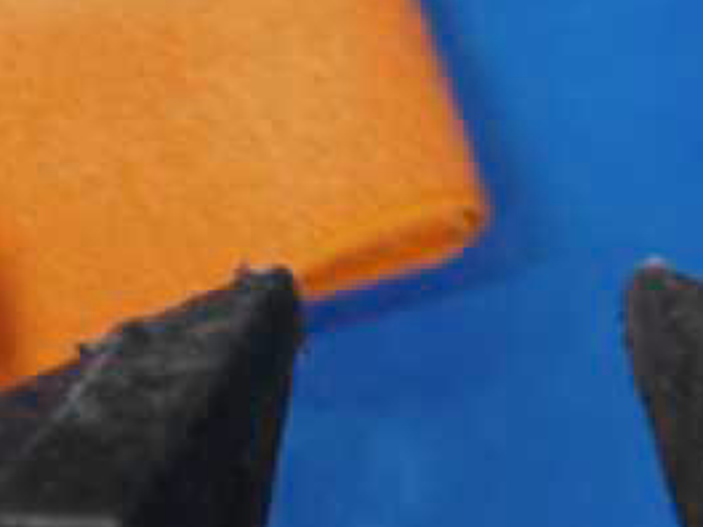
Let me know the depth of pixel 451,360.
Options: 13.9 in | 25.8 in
13.9 in
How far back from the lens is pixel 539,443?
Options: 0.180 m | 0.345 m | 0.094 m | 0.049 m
0.345 m
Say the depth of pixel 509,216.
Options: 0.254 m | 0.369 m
0.369 m
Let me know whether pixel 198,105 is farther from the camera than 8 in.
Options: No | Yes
Yes
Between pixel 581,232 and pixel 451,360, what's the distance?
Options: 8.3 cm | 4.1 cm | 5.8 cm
4.1 cm
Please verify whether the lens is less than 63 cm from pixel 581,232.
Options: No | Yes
Yes
